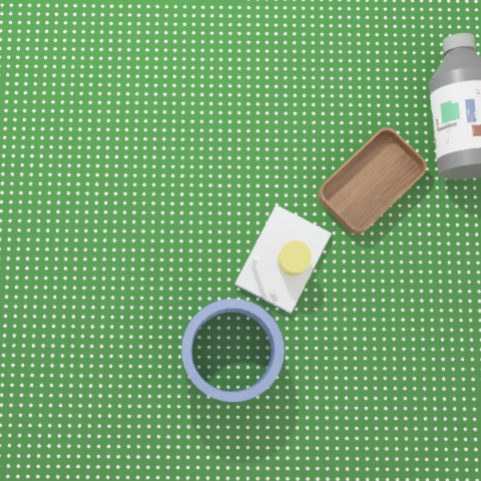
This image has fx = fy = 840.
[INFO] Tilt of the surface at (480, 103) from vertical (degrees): 83
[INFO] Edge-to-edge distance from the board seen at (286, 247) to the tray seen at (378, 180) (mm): 15
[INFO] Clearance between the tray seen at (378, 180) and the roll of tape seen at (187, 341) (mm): 118
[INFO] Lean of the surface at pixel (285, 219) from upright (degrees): 90
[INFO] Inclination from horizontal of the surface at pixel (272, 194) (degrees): 0
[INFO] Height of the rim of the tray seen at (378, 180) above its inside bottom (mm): 16
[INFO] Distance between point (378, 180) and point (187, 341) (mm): 250
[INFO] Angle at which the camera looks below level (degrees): 81
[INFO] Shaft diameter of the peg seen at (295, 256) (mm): 30
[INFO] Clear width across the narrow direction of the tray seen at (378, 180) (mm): 56
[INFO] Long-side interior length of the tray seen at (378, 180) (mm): 95
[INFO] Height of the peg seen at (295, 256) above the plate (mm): 30
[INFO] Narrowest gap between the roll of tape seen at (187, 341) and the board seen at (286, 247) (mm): 13
